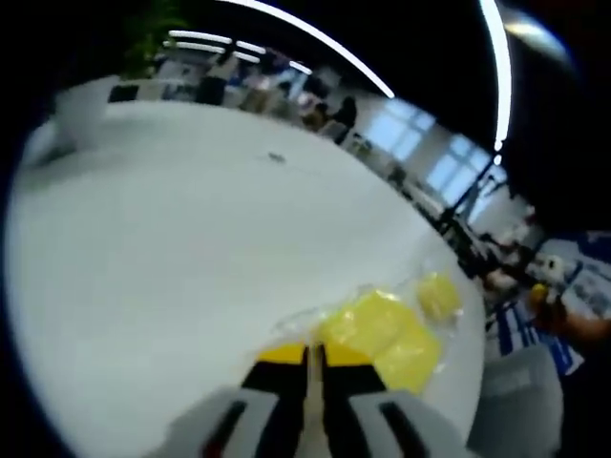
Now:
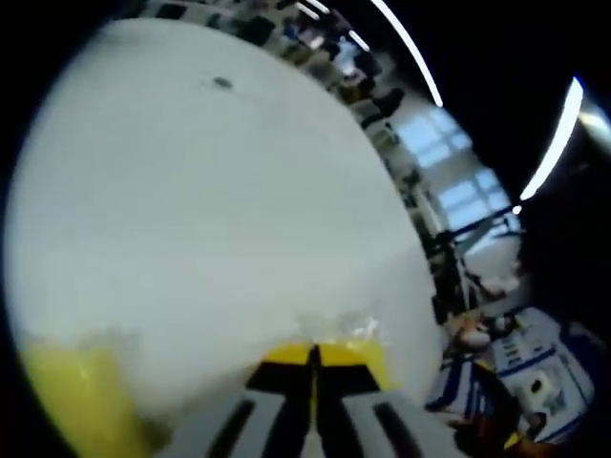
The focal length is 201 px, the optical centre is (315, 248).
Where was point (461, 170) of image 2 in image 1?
[436, 147]
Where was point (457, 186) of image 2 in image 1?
[439, 163]
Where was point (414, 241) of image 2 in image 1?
[426, 228]
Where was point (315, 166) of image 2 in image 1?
[361, 203]
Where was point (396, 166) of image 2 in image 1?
[379, 170]
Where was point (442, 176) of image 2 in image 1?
[423, 161]
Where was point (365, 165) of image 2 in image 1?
[374, 187]
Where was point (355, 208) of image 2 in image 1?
[391, 220]
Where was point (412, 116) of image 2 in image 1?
[373, 117]
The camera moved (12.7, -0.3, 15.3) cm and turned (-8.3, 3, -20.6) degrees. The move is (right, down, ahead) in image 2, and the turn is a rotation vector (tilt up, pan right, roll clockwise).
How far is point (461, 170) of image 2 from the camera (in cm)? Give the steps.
Match in image 1: (436, 147)
Lens distortion: too large to triangulate
Depth by eye ≈ 316.2 cm
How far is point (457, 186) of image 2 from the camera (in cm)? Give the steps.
Match in image 1: (439, 163)
Lens distortion: too large to triangulate
Depth by eye ≈ 325.7 cm
